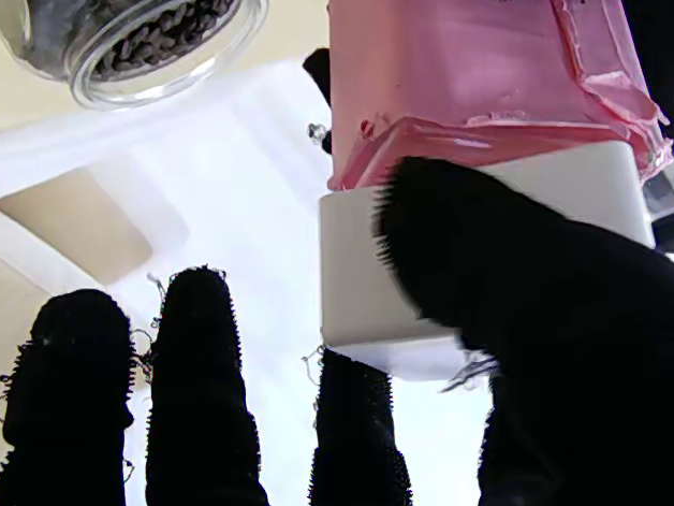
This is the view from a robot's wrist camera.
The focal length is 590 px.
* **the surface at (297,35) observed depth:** 0.752 m.
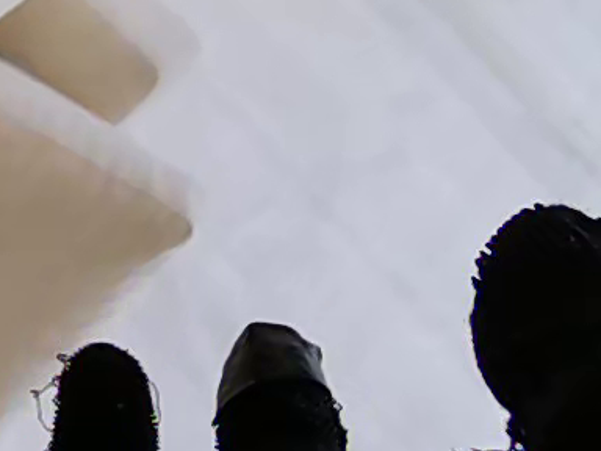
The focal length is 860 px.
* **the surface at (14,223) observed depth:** 0.560 m.
